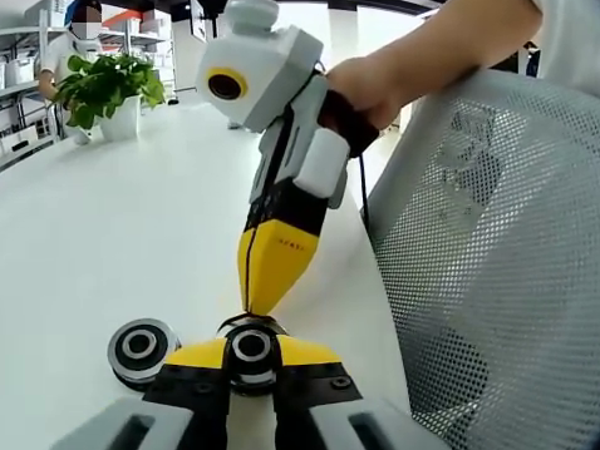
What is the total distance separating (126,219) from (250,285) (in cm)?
21.3

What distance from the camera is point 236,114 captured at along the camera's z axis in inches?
6.73

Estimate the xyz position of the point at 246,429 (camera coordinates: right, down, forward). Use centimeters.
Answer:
(-2.1, 9.9, 9.8)

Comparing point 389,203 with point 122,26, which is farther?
point 122,26

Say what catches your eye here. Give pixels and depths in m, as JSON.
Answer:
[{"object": "small metal wheel", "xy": [250, 347], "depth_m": 0.123}, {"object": "potted plant", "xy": [109, 89], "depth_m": 0.523}]

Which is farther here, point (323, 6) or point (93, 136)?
point (323, 6)

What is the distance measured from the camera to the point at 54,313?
128 mm

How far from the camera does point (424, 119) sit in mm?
237

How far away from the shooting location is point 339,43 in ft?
15.55

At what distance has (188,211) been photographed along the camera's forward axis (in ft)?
0.90

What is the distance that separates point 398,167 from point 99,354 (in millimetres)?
306

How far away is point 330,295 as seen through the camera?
181 millimetres

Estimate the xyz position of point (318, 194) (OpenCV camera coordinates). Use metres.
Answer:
(0.009, -0.015, 0.130)

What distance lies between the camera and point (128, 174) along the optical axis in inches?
14.72

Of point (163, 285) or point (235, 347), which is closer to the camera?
point (235, 347)

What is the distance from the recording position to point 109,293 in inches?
6.28

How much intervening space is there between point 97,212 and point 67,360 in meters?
0.22

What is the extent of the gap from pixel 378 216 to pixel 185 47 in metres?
6.15
